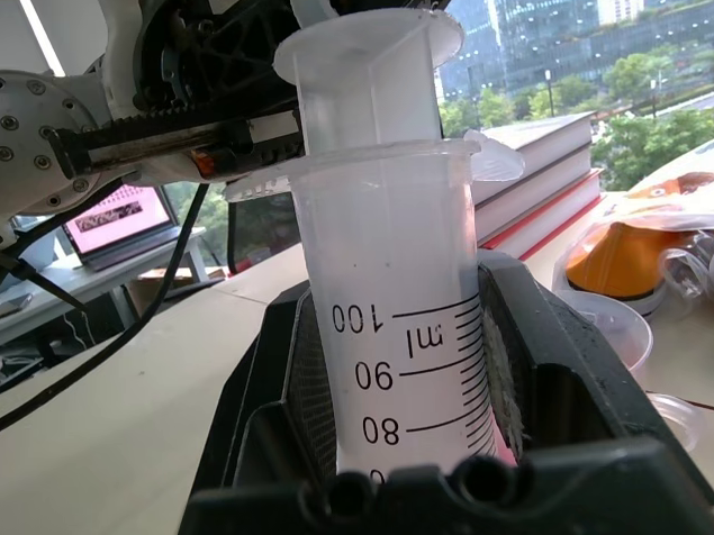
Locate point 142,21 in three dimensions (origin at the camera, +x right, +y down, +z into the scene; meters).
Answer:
(-0.066, -0.076, 0.135)

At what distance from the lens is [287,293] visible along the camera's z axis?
9.3 cm

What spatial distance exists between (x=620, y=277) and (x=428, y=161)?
0.315 m

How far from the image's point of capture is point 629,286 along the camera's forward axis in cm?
32.8

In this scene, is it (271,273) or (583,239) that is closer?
(583,239)

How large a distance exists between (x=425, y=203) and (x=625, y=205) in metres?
0.384

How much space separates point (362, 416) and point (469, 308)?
2.8cm

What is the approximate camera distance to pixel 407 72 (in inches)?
3.11

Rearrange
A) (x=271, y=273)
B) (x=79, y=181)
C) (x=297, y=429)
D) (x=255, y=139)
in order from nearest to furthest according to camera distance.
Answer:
(x=297, y=429), (x=255, y=139), (x=79, y=181), (x=271, y=273)

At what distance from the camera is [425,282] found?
0.078m

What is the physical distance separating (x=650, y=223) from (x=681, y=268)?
3.8cm

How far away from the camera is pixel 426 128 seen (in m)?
0.081

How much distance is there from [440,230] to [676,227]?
0.315m

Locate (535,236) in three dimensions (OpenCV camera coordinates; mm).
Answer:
(202, -35, 503)

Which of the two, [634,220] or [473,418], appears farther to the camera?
[634,220]

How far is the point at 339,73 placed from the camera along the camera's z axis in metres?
0.080

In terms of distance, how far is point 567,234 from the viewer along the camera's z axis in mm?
523

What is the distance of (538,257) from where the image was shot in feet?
1.597

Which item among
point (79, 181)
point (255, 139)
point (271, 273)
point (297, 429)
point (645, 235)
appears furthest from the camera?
point (271, 273)

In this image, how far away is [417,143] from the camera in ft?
0.247

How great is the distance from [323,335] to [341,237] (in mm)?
20

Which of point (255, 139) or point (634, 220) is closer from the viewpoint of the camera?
point (255, 139)

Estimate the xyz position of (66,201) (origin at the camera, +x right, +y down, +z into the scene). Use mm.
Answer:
(-130, -30, 196)
